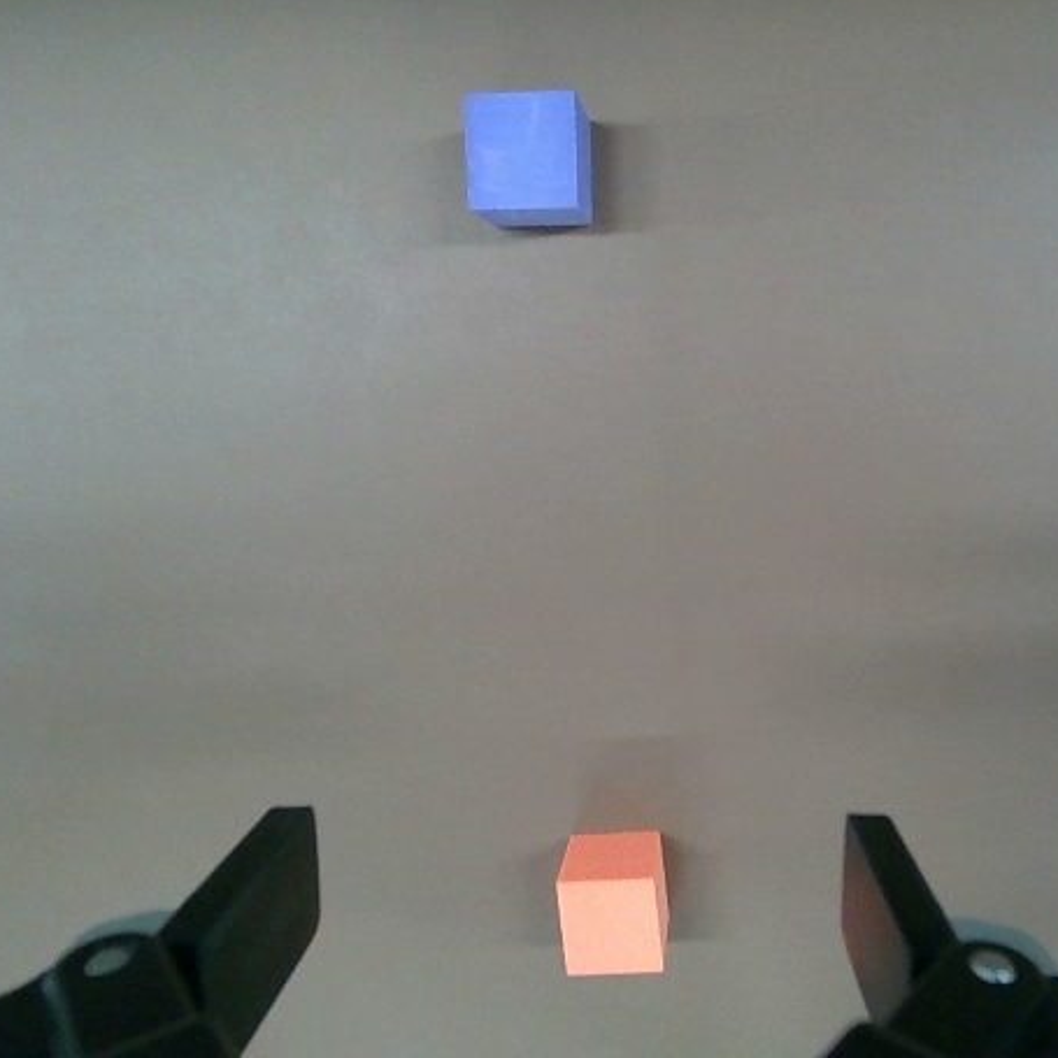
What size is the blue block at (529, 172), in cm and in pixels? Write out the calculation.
Actual size: about 7.0 cm
Endpoints: (529, 91), (529, 226)
Size in pixels = 226 - 91 = 135 px
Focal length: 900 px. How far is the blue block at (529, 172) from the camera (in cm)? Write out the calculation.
Depth = focal length * actual size / size in pixels = 900 * 7.0 / 135 = 46.7 cm
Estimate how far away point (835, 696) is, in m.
0.57
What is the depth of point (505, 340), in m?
0.55
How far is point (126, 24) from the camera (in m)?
0.53
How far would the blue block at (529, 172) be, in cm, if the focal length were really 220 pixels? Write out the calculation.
Depth = focal length * actual size / size in pixels = 220 * 7.0 / 135 = 11.4 cm
